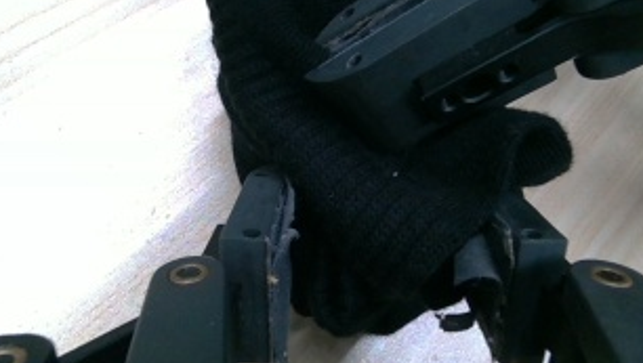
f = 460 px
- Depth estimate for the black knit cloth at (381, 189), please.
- 8.4cm
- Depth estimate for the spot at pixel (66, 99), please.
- 11.3cm
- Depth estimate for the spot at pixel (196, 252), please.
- 10.9cm
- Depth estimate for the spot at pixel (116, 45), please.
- 12.0cm
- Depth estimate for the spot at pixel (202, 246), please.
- 11.0cm
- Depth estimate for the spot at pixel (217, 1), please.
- 9.0cm
